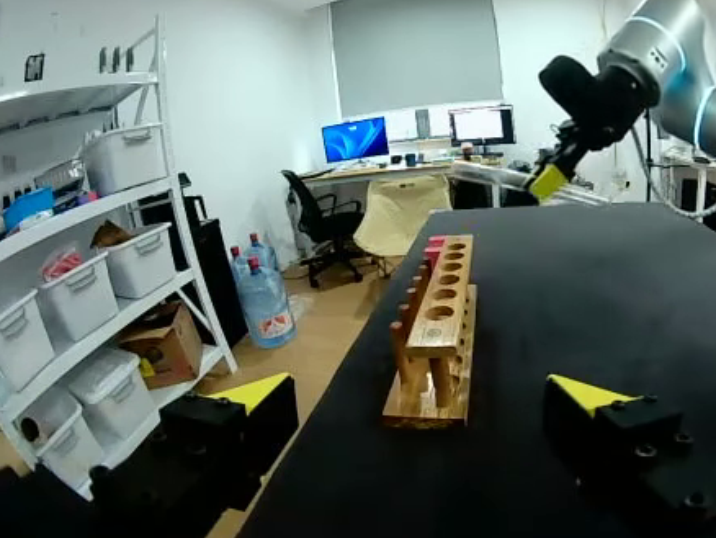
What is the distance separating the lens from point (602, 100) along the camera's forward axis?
10.21 inches

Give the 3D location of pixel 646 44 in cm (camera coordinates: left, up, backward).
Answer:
(-30.6, 25.2, -21.7)

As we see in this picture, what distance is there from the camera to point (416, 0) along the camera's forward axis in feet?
7.744

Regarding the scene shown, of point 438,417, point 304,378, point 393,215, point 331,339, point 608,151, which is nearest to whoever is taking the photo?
point 438,417

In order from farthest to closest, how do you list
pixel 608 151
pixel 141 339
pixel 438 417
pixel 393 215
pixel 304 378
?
pixel 608 151 → pixel 393 215 → pixel 304 378 → pixel 141 339 → pixel 438 417

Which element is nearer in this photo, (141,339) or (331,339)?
(141,339)

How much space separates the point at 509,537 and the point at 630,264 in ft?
1.600

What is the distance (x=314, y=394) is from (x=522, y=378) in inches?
50.91

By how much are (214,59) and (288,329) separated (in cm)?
189.4

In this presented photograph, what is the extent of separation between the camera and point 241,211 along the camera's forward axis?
2452 mm

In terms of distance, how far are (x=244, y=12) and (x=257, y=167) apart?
1.307 metres

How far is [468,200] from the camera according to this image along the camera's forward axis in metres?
2.579

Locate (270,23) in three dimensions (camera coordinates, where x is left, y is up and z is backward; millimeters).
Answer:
(854, 2060, -2352)

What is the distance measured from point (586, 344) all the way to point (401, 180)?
6.185 ft

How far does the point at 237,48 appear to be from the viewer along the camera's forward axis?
2.122 metres

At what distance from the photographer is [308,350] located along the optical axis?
1.772 metres

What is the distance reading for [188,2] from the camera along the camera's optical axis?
159.0 centimetres

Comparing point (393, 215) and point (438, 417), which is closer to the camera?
point (438, 417)

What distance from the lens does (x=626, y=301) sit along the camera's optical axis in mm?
342

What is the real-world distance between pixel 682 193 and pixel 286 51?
142.79 inches

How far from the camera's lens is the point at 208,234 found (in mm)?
1758

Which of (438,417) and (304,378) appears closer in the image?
(438,417)

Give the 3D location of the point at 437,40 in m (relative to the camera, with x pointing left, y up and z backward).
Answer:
(-0.613, 1.999, -2.470)
